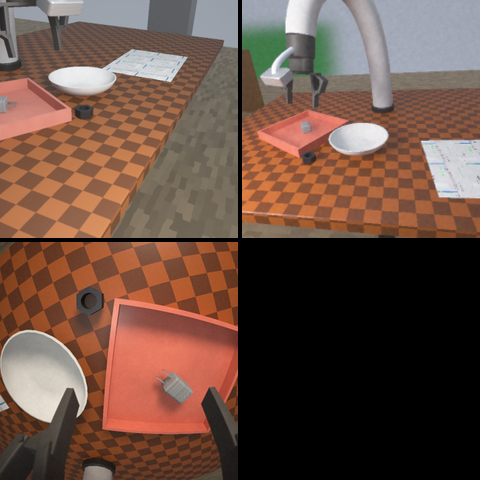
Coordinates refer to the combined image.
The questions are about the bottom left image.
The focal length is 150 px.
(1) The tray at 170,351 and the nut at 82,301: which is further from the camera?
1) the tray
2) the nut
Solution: 1)
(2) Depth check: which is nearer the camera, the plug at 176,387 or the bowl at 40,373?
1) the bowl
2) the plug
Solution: 2)
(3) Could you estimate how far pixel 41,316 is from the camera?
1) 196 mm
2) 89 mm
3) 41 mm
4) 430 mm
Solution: 1)
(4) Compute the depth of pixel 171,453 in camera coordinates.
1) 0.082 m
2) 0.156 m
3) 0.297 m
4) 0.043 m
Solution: 3)
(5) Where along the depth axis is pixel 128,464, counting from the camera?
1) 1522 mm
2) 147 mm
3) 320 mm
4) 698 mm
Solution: 3)
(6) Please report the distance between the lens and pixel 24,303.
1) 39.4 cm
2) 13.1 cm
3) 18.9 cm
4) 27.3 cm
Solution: 3)
